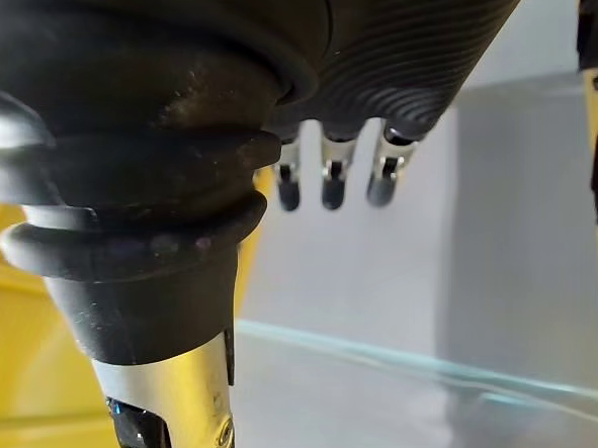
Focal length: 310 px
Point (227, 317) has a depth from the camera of 76 mm.
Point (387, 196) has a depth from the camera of 170 mm.
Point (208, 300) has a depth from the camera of 69 mm.
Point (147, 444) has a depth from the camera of 72 mm.
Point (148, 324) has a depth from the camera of 63 mm.
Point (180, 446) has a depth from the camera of 76 mm.
